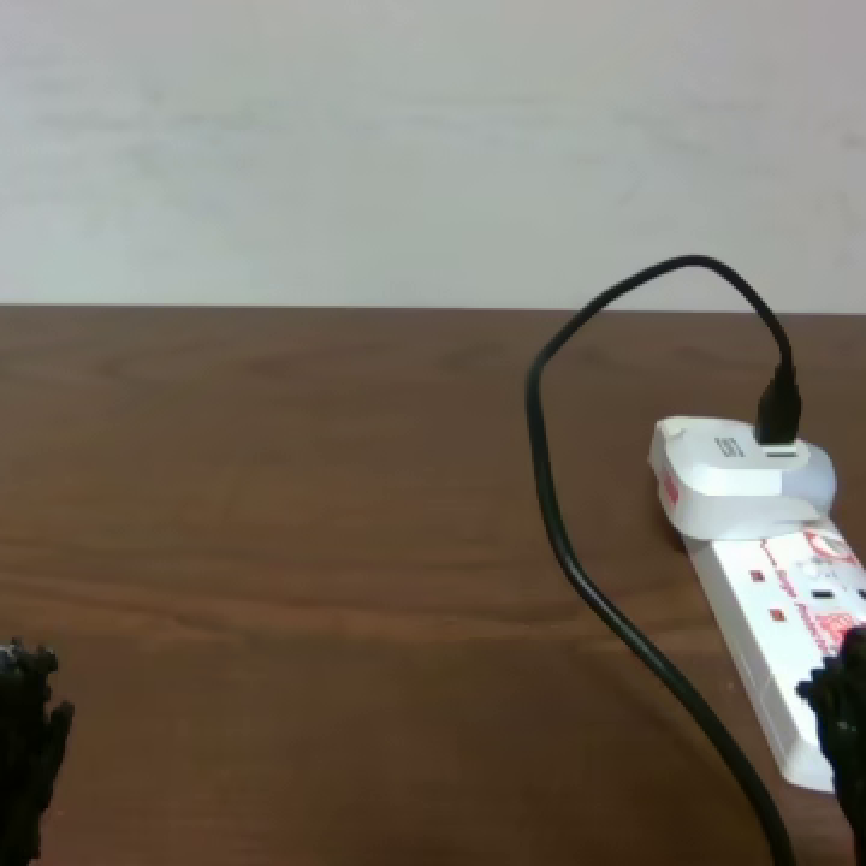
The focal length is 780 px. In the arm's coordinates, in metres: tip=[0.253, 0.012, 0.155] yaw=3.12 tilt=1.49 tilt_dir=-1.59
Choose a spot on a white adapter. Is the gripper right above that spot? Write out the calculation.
White adapter: pixel (746, 494)
Going straight down, the gripper lands: below the image
Gap right in the image ≈ 0.137 m
Gap up in the image ≈ 0.209 m
Image right, in the arm's axes = (cos(yaw), sin(yaw)) = (cos(3.12), sin(3.12)) = (-1.000, 0.022)
Image up, in the arm's axes = (-sin(yaw), cos(yaw)) = (-0.022, -1.000)
Move = gap right * image right + gap up * image up = 0.137 * (-1.000, 0.022) + 0.209 * (-0.022, -1.000) = (-0.142, -0.206) m
New position = tip + move = (0.253, 0.012) + (-0.142, -0.206) = (0.111, -0.194) m
Distance to move = sqrt((-0.142)^2 + (-0.206)^2) = 0.250 m
Lined up (within 0.02 m)? 0.250 >= 0.02, so no
